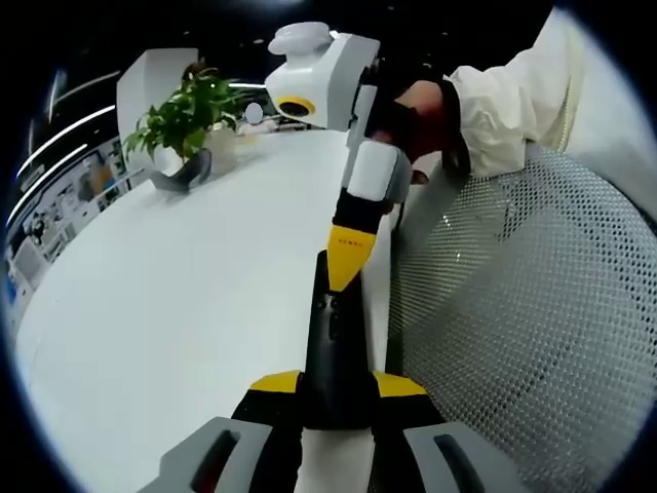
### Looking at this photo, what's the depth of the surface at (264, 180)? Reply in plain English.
Close to 0.408 meters.

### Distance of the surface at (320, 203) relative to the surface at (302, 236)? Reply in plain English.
roughly 0.088 meters

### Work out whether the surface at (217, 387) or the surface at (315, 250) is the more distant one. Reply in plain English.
The surface at (315, 250) is further away.

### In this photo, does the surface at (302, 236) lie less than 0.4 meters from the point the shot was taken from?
yes

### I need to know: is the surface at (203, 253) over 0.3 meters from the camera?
no

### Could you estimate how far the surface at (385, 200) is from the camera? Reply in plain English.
Somewhere near 0.110 meters.

